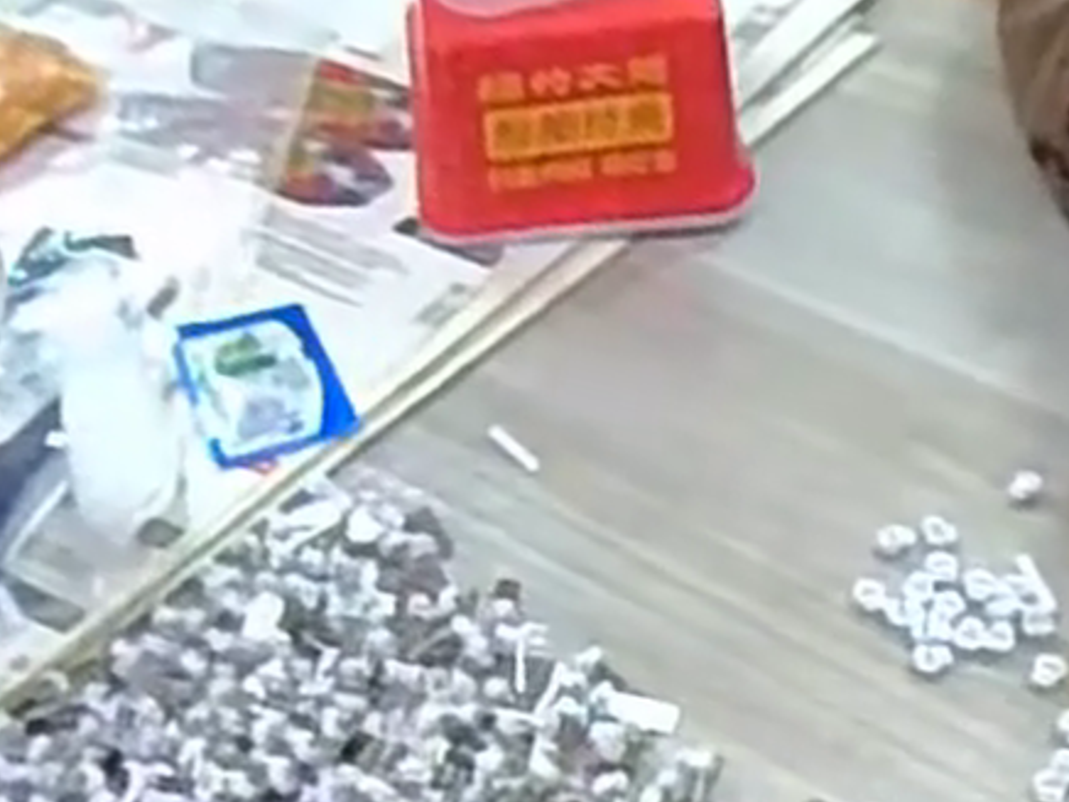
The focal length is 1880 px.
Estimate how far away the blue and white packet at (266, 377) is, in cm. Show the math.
Edge pixels: (232, 315), (290, 460)
Actual span ~ 4.9 cm
Span in the image = sqrt((290 - 232)**2 + (460 - 315)**2) = 156 px
Depth = focal length * actual span / span in the image = 1880 * 4.9 / 156 = 59.1 cm
